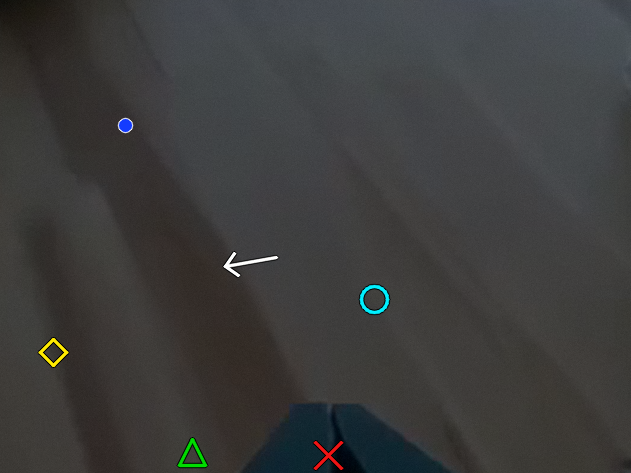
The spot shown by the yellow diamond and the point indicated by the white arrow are 8.3 centimetres apart.
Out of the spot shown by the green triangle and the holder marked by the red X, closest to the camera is the holder marked by the red X.
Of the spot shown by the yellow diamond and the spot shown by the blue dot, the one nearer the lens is the spot shown by the yellow diamond.
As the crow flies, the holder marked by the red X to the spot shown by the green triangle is 21.7 centimetres.
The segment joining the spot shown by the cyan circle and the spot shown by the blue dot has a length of 17.5 centimetres.
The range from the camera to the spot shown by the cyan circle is 31.9 centimetres.
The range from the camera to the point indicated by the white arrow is 34.1 centimetres.
